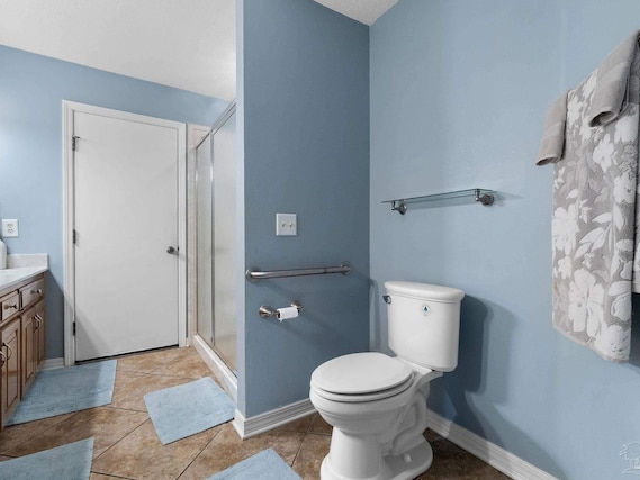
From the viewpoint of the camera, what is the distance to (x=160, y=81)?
2626 mm

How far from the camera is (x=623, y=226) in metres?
0.82

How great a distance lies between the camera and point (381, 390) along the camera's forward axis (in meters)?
1.13

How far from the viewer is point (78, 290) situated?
238cm

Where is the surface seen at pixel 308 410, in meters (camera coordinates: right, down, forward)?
(-0.06, 0.96, 1.73)

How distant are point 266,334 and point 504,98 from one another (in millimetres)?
1540

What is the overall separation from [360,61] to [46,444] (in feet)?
8.61

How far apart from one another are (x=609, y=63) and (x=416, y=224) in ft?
3.11

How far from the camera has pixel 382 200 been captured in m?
1.87

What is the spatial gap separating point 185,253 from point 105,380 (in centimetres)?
107

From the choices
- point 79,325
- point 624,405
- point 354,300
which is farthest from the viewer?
point 79,325

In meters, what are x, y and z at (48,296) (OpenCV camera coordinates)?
(-2.01, 0.42, 2.31)

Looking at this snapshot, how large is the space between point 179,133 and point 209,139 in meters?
0.48

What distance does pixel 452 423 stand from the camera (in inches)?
59.3

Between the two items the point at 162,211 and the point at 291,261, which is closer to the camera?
the point at 291,261

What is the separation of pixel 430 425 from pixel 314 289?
0.92 m

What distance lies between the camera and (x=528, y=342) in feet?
4.01

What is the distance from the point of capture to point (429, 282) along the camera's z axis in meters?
1.59

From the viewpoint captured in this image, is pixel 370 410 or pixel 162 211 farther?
pixel 162 211

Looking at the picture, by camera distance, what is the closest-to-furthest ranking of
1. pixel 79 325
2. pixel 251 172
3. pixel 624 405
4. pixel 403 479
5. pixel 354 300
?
pixel 624 405 < pixel 403 479 < pixel 251 172 < pixel 354 300 < pixel 79 325

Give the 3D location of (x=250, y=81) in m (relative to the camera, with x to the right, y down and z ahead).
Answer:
(-0.35, -0.79, 1.55)

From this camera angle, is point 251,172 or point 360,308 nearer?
point 251,172

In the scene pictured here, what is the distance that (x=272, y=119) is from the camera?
1.61 meters
